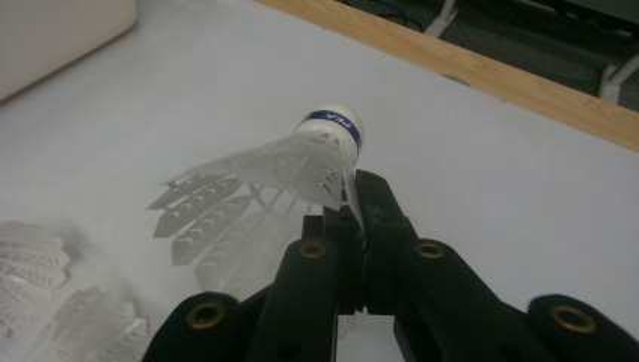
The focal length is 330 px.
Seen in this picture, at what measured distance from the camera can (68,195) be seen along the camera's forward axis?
22.3cm

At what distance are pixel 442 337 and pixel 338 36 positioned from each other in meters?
0.352

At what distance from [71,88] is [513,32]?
184.2cm

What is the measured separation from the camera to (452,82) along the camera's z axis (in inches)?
12.93

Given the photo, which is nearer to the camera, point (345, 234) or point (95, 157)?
point (345, 234)

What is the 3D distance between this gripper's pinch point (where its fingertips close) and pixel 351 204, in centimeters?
2.0

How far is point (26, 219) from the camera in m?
0.211

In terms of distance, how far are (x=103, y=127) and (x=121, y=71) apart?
6.8 centimetres

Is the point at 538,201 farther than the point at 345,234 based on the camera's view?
Yes

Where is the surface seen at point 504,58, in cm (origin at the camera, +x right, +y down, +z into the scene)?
(82.3, -54.4, 144.6)

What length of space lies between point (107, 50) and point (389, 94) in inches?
10.68

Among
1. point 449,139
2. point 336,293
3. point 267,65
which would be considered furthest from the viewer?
point 267,65

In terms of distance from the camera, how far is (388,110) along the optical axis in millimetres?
296

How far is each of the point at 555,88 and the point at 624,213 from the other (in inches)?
7.01

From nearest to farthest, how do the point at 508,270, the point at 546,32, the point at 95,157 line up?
1. the point at 508,270
2. the point at 95,157
3. the point at 546,32

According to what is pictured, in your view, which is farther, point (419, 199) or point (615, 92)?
point (615, 92)

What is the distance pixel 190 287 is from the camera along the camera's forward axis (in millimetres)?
196

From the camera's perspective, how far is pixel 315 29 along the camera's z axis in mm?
360

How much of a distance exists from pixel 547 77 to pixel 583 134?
138.1cm

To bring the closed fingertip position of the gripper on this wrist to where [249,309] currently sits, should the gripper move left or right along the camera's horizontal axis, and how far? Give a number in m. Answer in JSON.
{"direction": "left", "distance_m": 0.022}

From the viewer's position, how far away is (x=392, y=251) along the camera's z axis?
0.249 feet

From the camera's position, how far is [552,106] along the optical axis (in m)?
0.349

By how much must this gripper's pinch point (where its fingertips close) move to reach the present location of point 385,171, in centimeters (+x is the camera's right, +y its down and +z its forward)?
(4.3, -1.4, 14.5)

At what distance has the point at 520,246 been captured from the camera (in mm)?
231

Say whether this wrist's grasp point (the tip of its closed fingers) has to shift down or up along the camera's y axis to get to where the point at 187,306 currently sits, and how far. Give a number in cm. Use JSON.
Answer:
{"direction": "down", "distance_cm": 1.6}

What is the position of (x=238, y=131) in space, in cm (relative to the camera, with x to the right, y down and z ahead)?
(-6.5, -4.0, 26.7)

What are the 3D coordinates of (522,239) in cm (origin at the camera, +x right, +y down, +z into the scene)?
(14.6, 4.2, 23.4)
